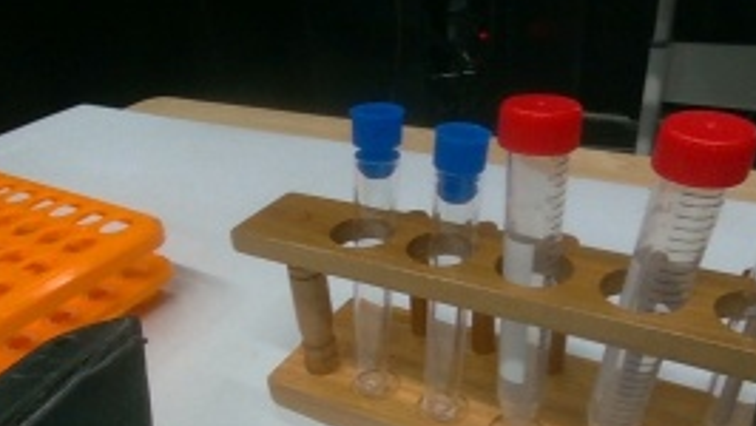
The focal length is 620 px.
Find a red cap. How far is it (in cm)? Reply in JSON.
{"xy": [538, 129], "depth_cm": 15.3}
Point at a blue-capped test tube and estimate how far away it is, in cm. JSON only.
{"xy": [459, 154], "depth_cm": 17.2}
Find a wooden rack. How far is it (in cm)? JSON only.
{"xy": [297, 234], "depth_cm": 21.1}
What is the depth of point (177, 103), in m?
0.71
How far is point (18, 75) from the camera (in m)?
1.22
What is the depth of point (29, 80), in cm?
124.0
